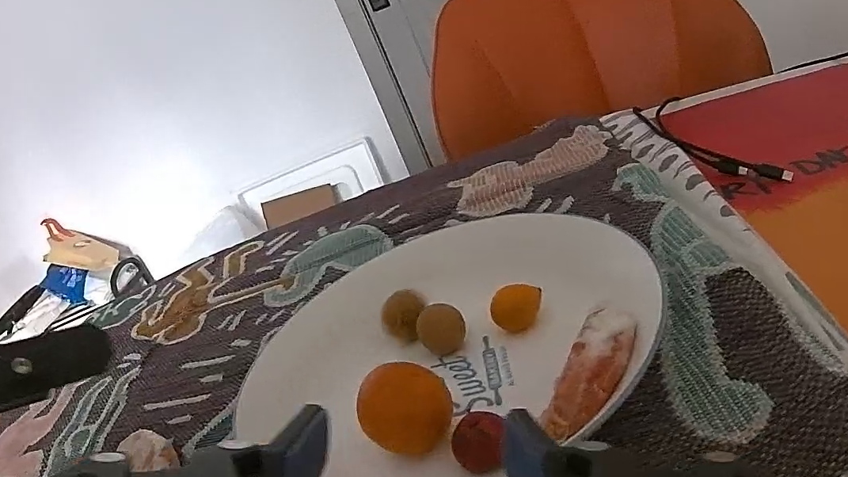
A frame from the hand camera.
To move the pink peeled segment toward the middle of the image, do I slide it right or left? left
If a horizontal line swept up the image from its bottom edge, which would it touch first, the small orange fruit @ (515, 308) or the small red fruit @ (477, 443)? the small red fruit
